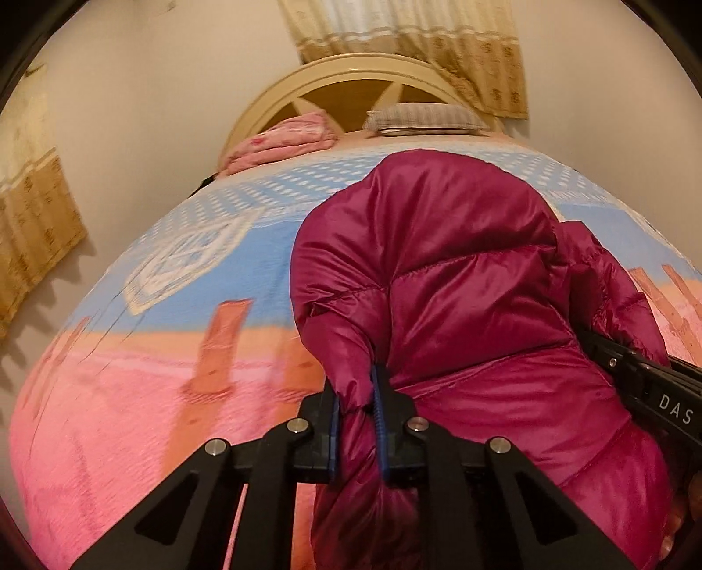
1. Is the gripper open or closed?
The gripper is nearly closed, with its jaws pinching some fabric between them.
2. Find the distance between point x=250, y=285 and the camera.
0.321 m
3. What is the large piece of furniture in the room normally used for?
Sleeping or resting on
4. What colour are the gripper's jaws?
Black
